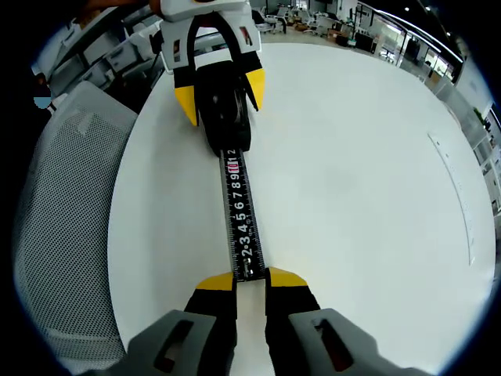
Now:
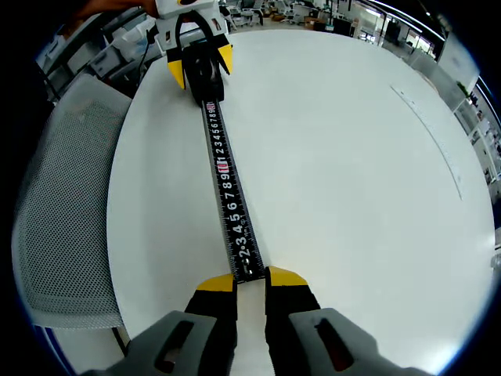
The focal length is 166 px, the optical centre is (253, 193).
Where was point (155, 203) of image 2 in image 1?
[163, 282]
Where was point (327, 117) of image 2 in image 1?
[371, 193]
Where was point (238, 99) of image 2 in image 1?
[267, 150]
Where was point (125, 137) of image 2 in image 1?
[125, 173]
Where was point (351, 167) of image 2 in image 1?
[383, 263]
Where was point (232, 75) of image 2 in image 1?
[261, 111]
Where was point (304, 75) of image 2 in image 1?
[346, 119]
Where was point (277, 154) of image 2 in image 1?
[311, 251]
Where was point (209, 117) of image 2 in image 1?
[229, 181]
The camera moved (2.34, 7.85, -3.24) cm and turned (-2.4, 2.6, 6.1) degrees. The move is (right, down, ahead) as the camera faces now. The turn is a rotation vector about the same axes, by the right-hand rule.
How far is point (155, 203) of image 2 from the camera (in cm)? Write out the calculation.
In image 1: (163, 282)
Lens distortion: too large to triangulate
Estimated depth ≈ 15.7 cm
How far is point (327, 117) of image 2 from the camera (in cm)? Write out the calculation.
In image 1: (371, 193)
Lens distortion: too large to triangulate
Estimated depth ≈ 18.2 cm
